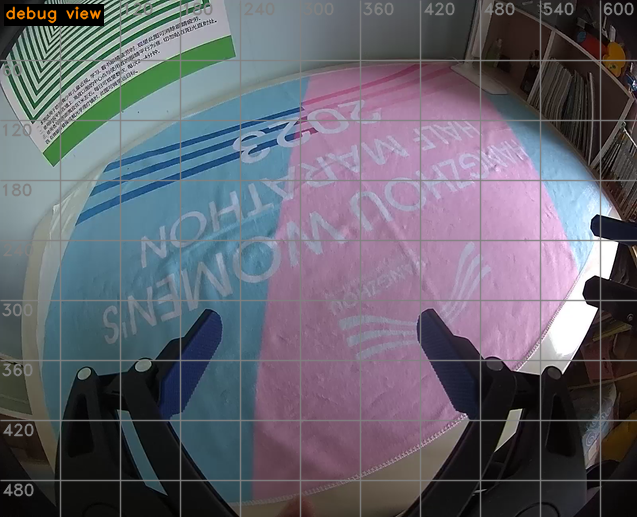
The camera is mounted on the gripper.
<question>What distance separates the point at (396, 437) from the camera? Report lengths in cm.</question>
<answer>Approx. 15.0 centimeters</answer>
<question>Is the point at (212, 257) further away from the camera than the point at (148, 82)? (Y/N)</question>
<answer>N</answer>
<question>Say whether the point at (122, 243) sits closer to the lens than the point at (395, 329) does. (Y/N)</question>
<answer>N</answer>
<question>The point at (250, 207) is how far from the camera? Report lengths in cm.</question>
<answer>Approx. 25.8 centimeters</answer>
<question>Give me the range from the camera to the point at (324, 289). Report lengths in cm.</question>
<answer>Approx. 21.3 centimeters</answer>
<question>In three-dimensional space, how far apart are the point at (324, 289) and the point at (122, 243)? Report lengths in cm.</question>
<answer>Approx. 26.9 centimeters</answer>
